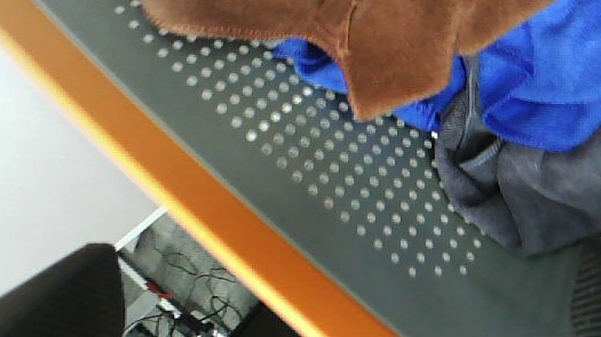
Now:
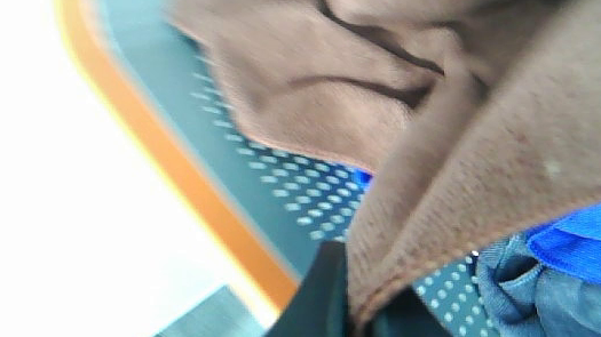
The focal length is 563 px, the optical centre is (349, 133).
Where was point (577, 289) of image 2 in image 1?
[539, 160]
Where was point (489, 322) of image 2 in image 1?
[450, 207]
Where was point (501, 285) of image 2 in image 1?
[462, 166]
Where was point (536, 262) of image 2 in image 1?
[495, 137]
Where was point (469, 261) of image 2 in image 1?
[429, 145]
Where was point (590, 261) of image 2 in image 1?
[550, 128]
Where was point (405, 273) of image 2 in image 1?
moved
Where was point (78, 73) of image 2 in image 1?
out of view
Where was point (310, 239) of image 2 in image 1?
[243, 141]
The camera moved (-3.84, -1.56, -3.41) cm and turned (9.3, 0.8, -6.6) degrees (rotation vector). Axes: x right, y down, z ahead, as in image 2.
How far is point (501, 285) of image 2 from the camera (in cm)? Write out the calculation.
Match in image 1: (462, 166)
Lens distortion: small
Without the rotation = (462, 166) rotated by (-9.3, -0.8, 6.6) degrees = (447, 272)
Parallax in x = 447 - 501 = -54 px
Pixels from centre = 447 - 349 = 98 px
Depth = (focal length * move right - pixels from centre * move ahead) / parallax = (563 * (-3.84) - 98 * (-3.41)) / (-54) = (-2161.92 - (-334.18)) / (-54) = -1827.74 / (-54) = 33.8 cm
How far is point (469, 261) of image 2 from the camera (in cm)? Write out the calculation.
Match in image 1: (429, 145)
Lens distortion: small
Without the rotation = (429, 145) rotated by (-9.3, -0.8, 6.6) degrees = (415, 246)
Parallax in x = 415 - 469 = -54 px
Pixels from centre = 415 - 349 = 66 px
Depth = (focal length * move right - pixels from centre * move ahead) / parallax = (563 * (-3.84) - 66 * (-3.41)) / (-54) = (-2161.92 - (-225.06)) / (-54) = -1936.86 / (-54) = 35.9 cm
